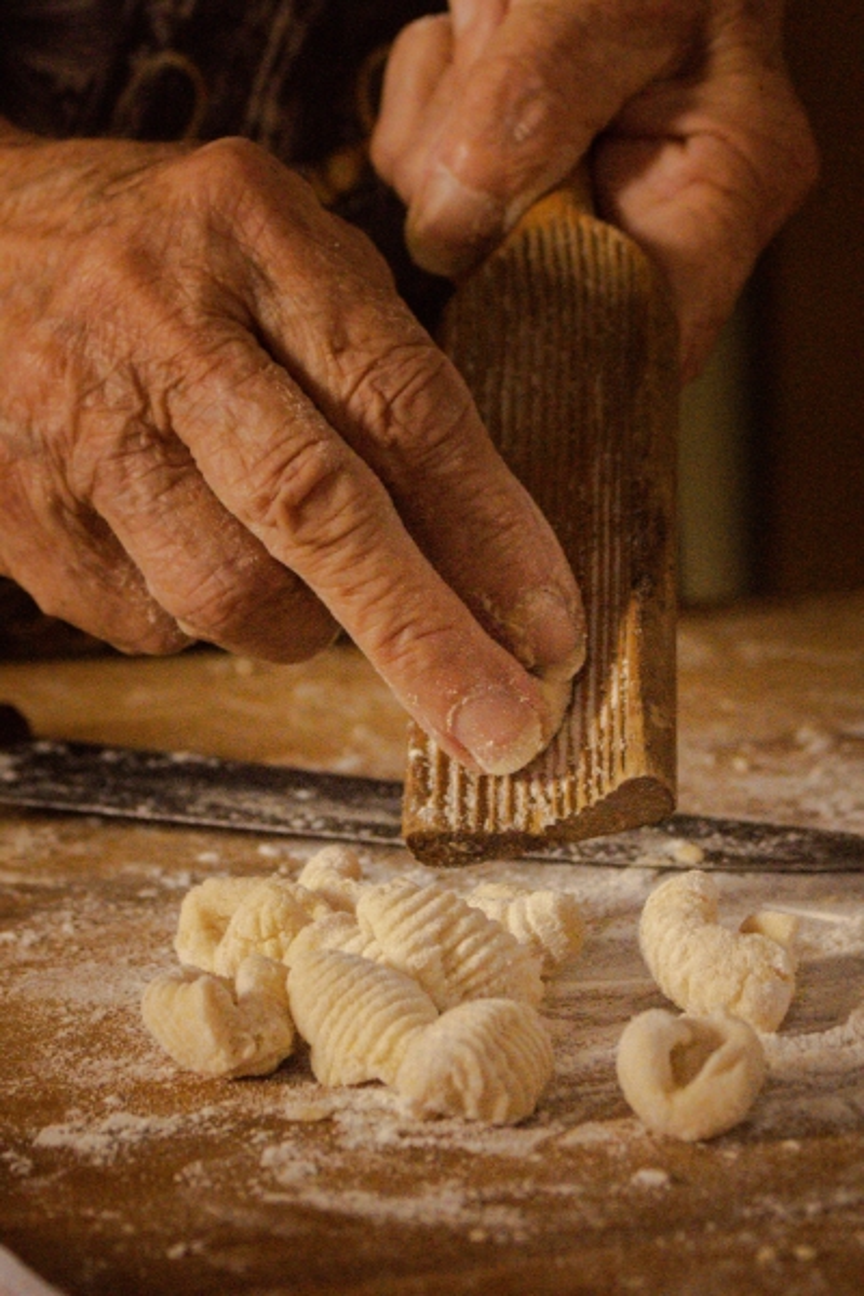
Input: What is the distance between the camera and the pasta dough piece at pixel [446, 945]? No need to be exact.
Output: 42 centimeters
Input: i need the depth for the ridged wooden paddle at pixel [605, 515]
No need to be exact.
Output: 46 centimeters
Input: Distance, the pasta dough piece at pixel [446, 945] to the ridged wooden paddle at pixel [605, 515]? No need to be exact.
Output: 9 centimeters
